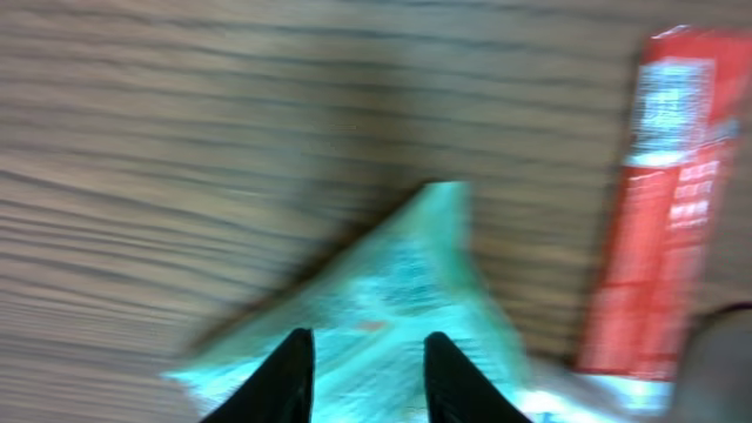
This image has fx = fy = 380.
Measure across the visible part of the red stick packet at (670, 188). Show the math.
Real size ≈ 13.8 cm
Endpoints: (625, 401), (704, 31)
Apparent size = sqrt((704 - 625)^2 + (401 - 31)^2) = 378 px
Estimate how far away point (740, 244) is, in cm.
14.3
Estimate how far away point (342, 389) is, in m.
0.14
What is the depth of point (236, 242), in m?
0.14
